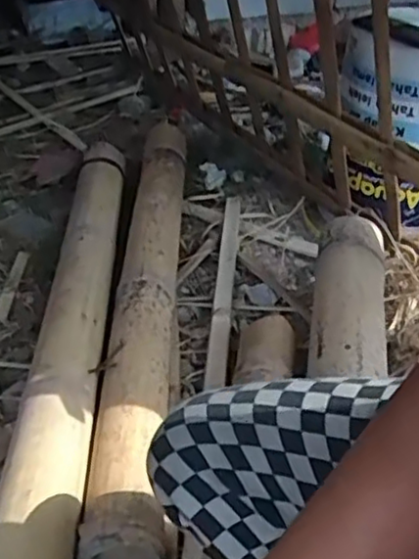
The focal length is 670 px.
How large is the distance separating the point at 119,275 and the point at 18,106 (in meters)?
0.815

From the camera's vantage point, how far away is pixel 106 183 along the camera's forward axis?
1242 millimetres

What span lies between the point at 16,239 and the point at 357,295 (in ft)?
1.999

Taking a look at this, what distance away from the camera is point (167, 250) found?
3.651ft

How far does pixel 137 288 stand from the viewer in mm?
994

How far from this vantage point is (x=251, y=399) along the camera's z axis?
21.41 inches

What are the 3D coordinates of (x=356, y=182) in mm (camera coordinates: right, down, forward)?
(280, -184, 1269)

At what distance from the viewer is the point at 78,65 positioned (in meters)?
2.061

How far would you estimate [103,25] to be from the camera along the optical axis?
249.4 centimetres

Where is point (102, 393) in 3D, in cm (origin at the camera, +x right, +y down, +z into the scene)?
(-13.0, 13.9, 82.5)

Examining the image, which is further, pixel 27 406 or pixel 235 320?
pixel 235 320

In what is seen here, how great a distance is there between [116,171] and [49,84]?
27.49 inches

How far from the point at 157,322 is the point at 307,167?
69.2 centimetres

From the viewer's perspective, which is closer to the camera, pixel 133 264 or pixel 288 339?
pixel 288 339

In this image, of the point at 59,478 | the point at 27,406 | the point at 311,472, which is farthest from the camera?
the point at 27,406

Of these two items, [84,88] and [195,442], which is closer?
[195,442]

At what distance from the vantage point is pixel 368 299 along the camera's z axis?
92.4 cm

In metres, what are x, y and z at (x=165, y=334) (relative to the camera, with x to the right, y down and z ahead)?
(-0.062, 0.079, 0.964)

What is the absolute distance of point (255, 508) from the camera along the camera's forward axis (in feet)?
1.593

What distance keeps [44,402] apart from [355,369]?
0.373 m

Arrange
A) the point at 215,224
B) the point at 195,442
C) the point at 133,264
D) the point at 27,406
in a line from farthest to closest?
the point at 215,224
the point at 133,264
the point at 27,406
the point at 195,442

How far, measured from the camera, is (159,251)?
1.100 metres

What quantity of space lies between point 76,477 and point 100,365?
0.188 meters
